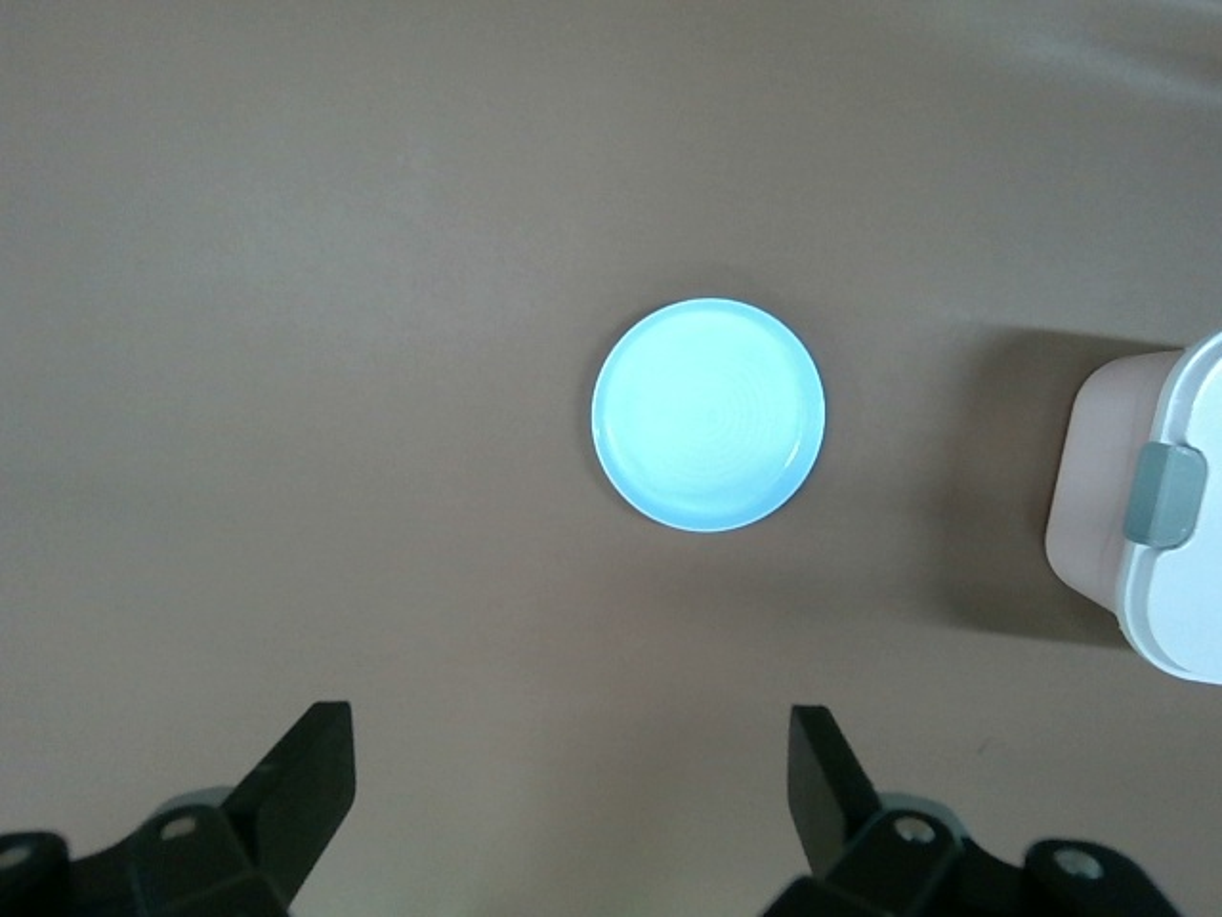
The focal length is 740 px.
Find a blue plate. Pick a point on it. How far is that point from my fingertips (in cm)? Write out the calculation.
Where the fingertips would meet: at (570, 746), depth ≈ 16.4 cm
Blue plate: at (707, 413), depth ≈ 59.8 cm
Ahead = object depth - fingertip depth = 59.8 - 16.4 = 43.4 cm
Right of the fingertips ≈ 8.3 cm
Down from the fingertips ≈ -10.5 cm
Straight-line distance = sqrt(ahead^2 + right^2 + down^2) = sqrt(43.4^2 + 8.3^2 + (-10.5)^2) = 45.4 cm
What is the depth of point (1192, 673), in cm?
48.1
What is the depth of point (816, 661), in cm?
63.4
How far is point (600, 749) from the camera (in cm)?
64.2
